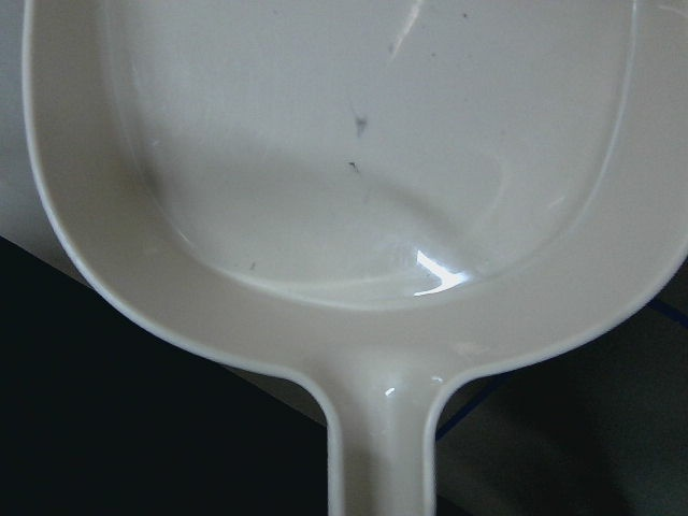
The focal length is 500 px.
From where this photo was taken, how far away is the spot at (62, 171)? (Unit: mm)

164

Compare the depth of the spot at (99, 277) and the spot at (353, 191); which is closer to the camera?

spot at (99, 277)

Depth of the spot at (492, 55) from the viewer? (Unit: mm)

174

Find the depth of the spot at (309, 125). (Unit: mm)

181

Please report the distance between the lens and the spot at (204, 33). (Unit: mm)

182

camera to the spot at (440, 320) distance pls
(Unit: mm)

163

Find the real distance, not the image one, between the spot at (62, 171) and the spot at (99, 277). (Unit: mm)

44

